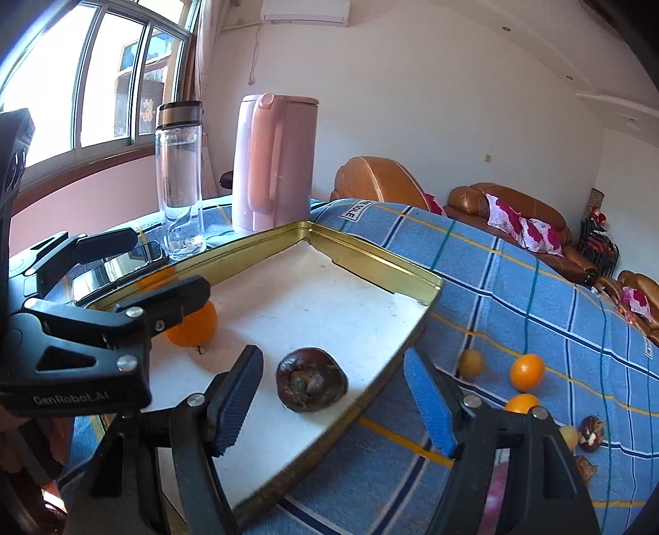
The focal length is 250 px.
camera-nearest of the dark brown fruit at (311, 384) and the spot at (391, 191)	dark brown fruit at (311, 384)
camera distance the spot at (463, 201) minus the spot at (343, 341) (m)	1.9
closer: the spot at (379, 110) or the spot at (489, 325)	spot at (489, 325)
